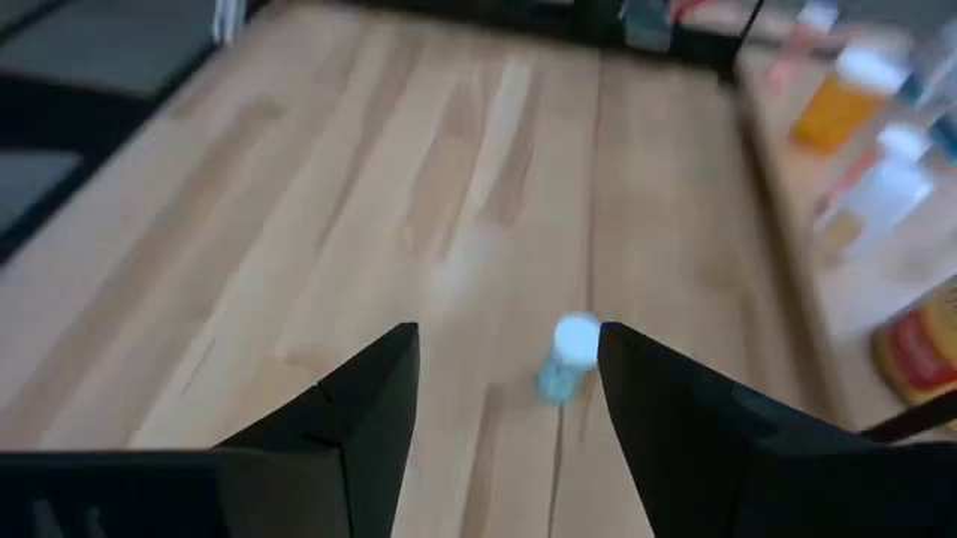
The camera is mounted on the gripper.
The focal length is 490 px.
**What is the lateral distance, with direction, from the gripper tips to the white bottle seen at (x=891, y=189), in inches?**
8.9in to the right.

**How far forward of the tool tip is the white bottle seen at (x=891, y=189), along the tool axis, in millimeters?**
Approx. 181mm.

